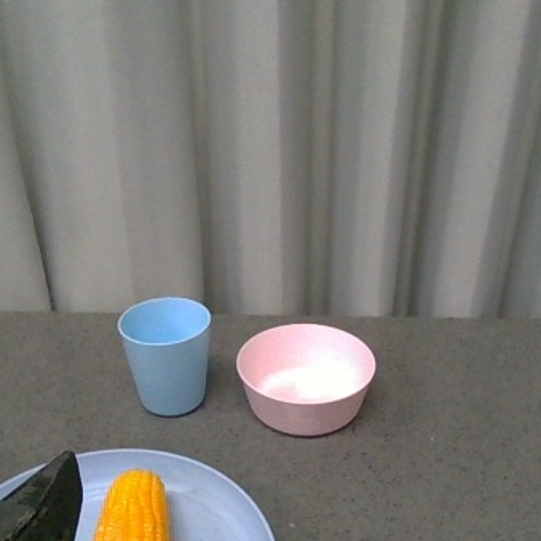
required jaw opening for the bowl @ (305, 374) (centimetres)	11.3
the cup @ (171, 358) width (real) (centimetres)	6.5
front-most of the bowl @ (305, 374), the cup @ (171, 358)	cup
